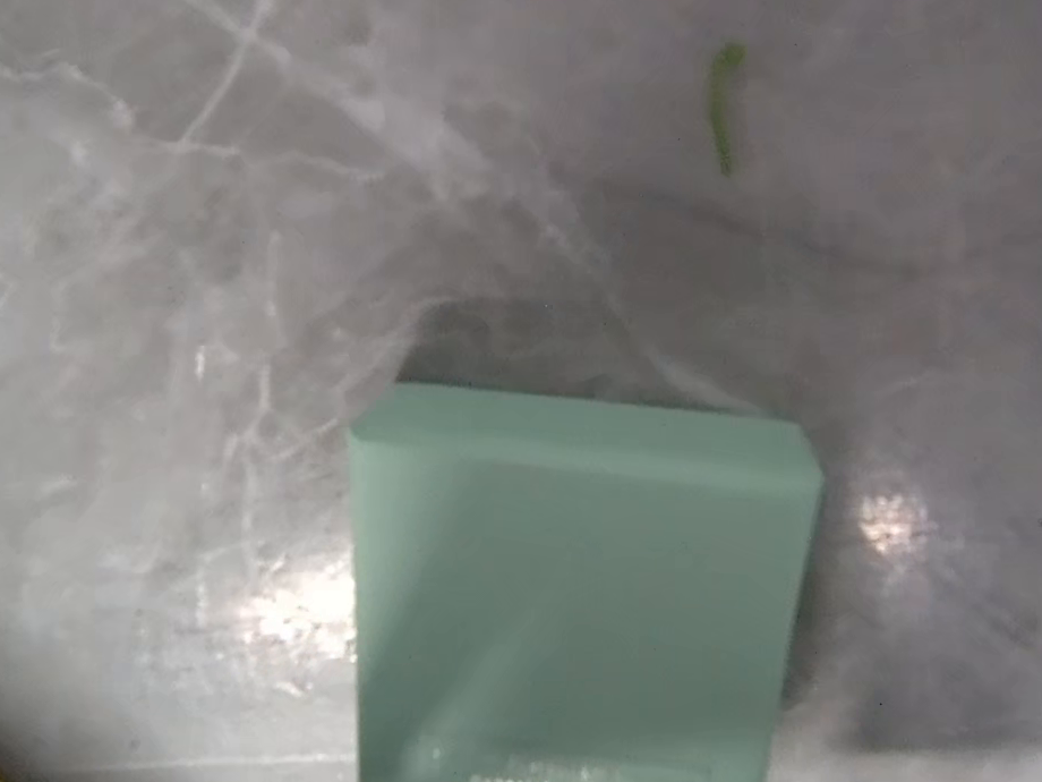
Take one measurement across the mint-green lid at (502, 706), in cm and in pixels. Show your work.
Physical span ≈ 4.8 cm
Opposite edges: (355, 687), (771, 742)
Apparent span = √((771 - 355)² + (742 - 687)²) = 420 px
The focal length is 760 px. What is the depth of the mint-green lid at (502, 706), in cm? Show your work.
Depth = focal length · physical span / apparent span = 760 · 4.8 / 420 = 8.7 cm
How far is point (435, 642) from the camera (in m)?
0.087
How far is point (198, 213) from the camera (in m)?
0.093
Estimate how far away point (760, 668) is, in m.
0.085
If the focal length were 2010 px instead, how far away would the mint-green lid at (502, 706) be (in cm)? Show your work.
Depth = focal length · physical span / apparent span = 2010 · 4.8 / 420 = 23.0 cm
